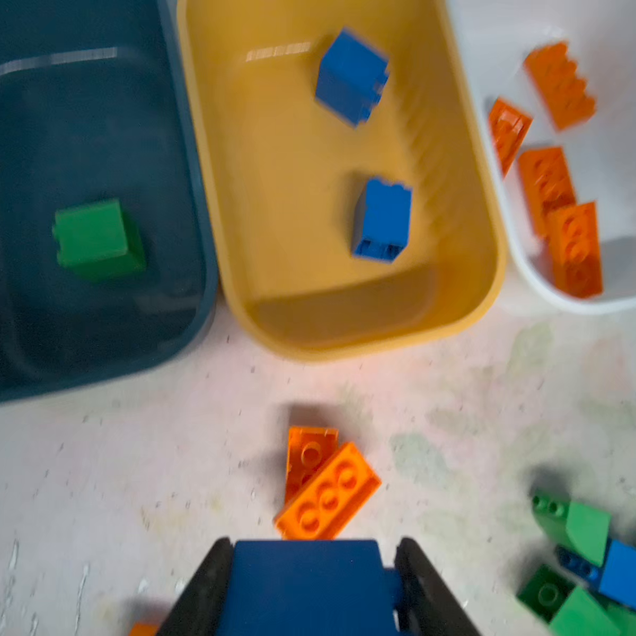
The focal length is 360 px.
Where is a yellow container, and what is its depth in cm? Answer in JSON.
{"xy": [325, 306], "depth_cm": 25.6}
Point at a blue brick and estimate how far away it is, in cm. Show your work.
Pixel: (385, 202)
Edges: (355, 216), (409, 223)
Apparent size = √((409 − 355)² + (223 − 216)²) = 54 px
Real size ≈ 3.6 cm
Depth = focal length × real size / apparent size = 360 × 3.6 / 54 = 24.0 cm
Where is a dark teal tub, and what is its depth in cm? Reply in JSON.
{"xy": [21, 104], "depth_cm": 25.2}
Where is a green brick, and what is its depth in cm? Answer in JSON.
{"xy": [95, 232], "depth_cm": 21.7}
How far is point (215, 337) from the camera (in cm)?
24.9
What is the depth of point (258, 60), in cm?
26.9
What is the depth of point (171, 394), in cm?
24.3
